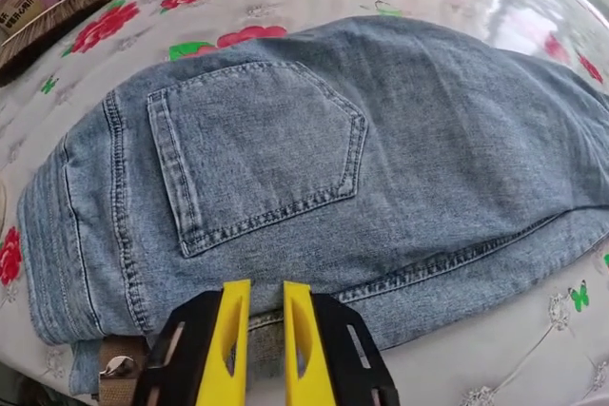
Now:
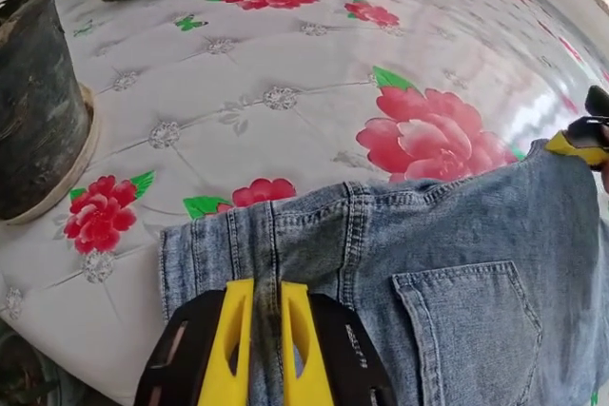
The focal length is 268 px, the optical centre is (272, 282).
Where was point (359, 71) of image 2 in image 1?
[157, 59]
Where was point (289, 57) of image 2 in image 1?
[106, 79]
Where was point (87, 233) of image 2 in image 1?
[6, 271]
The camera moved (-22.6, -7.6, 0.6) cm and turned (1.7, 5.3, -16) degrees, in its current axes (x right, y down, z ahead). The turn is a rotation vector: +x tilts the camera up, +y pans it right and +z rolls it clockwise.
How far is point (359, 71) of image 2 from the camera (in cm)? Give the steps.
Same point in image 1: (157, 59)
Lens distortion: too large to triangulate
Estimated depth ≈ 29.7 cm
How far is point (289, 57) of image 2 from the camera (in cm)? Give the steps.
Same point in image 1: (106, 79)
Lens distortion: too large to triangulate
Estimated depth ≈ 30.0 cm
